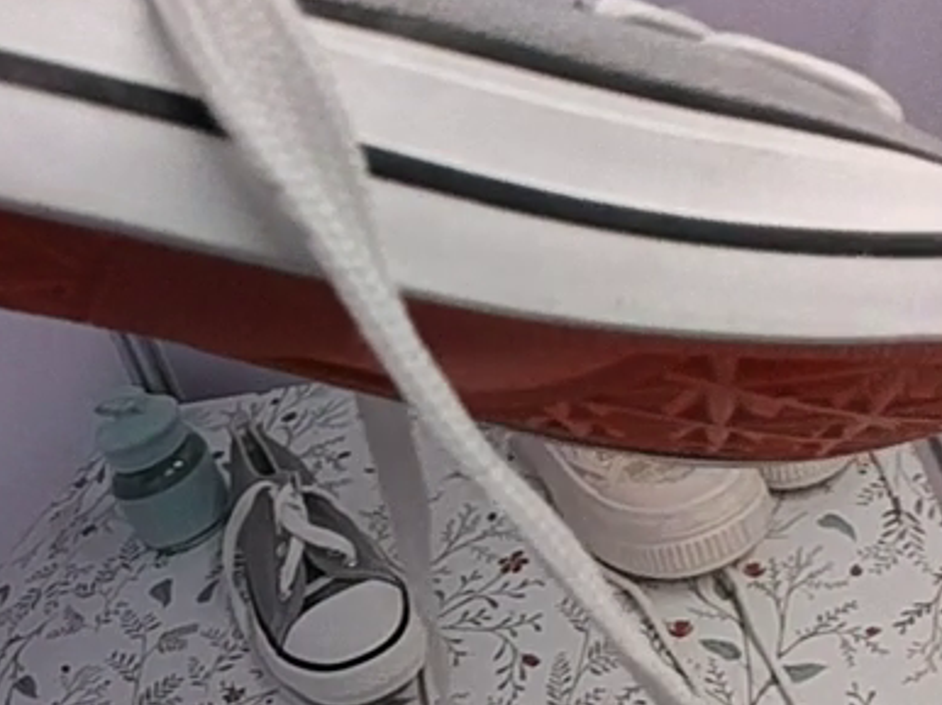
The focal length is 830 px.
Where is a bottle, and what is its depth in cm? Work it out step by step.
Pixel: (169, 484)
Edges: (121, 393), (195, 542)
Span in pixels = sqrt((195 - 121)^2 + (542 - 393)^2) = 166 px
Actual span: about 12.1 cm
Depth = focal length * actual span / span in pixels = 830 * 12.1 / 166 = 60.5 cm
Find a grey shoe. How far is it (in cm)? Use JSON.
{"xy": [320, 603], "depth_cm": 43.6}
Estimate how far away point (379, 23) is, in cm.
6.6
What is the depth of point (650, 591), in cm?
42.9
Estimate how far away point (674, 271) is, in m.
0.070
